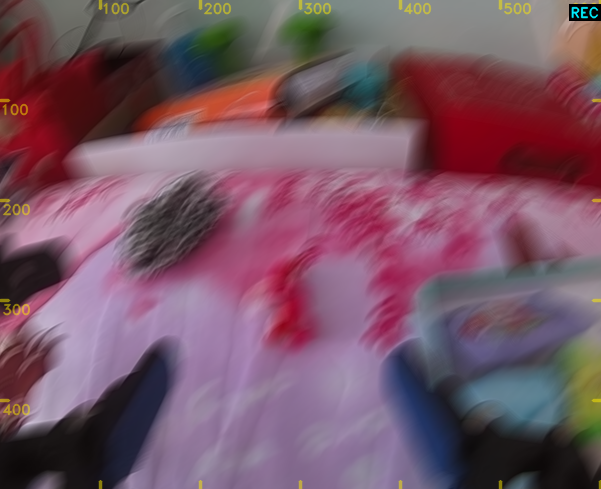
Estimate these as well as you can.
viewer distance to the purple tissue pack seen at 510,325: 15.9 centimetres
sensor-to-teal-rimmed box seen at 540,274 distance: 19.7 centimetres
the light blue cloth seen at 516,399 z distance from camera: 12.2 centimetres
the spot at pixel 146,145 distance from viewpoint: 34.1 centimetres
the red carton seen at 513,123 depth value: 34.0 centimetres
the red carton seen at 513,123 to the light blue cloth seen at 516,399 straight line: 35.3 centimetres
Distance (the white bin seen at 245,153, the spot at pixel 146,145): 11.8 centimetres
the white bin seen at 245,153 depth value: 33.9 centimetres
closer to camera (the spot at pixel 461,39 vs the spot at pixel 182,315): The spot at pixel 182,315
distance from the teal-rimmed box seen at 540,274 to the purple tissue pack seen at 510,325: 7.1 centimetres
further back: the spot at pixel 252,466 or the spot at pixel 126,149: The spot at pixel 126,149
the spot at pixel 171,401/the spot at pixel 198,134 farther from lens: The spot at pixel 198,134
